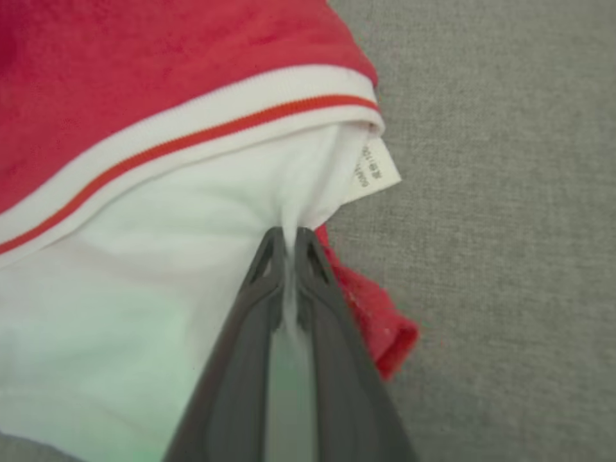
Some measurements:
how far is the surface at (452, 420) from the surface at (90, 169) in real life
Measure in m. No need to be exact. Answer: Just about 0.12 metres.
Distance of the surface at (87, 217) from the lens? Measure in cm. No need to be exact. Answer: It's roughly 9 centimetres from the lens.
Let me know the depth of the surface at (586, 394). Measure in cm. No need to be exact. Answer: 8 centimetres, roughly.
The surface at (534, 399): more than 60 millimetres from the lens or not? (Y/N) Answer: Y
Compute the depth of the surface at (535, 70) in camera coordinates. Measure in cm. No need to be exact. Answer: The surface at (535, 70) sits about 11 centimetres away.
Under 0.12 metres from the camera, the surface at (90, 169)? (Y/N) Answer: Y
